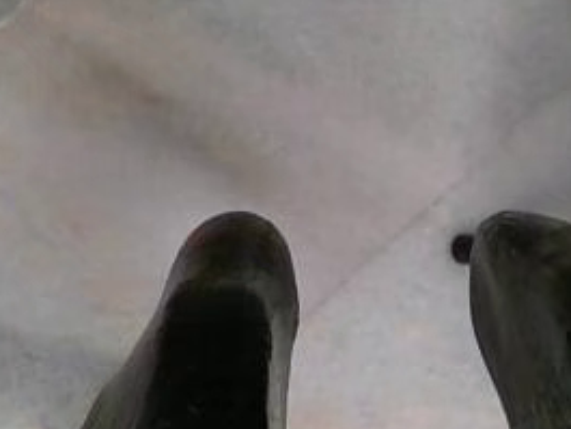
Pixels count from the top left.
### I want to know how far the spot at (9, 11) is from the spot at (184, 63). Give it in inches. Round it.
5 in.

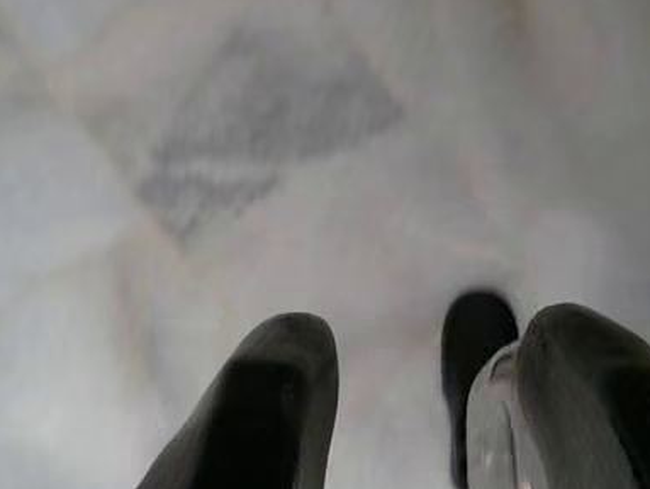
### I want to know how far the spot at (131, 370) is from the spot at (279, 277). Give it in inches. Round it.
7 in.

